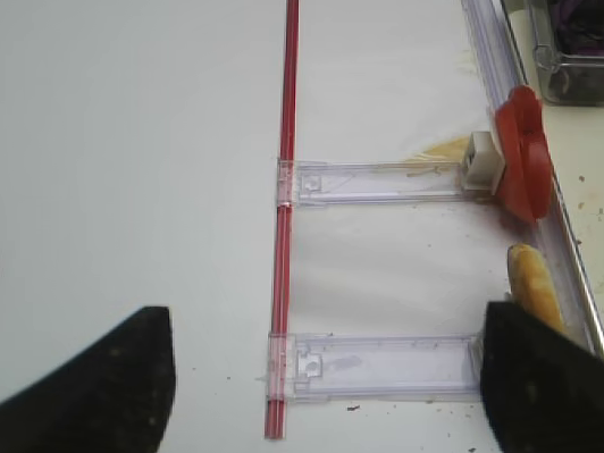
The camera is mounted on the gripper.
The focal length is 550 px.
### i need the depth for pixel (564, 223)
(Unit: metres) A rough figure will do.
~0.36m

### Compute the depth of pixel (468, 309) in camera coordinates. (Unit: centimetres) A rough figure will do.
~35cm

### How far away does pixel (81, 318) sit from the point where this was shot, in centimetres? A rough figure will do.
~36cm

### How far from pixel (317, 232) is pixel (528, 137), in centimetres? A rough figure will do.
~15cm

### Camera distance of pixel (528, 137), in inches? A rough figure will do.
~13in

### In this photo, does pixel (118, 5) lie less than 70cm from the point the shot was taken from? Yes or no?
Yes

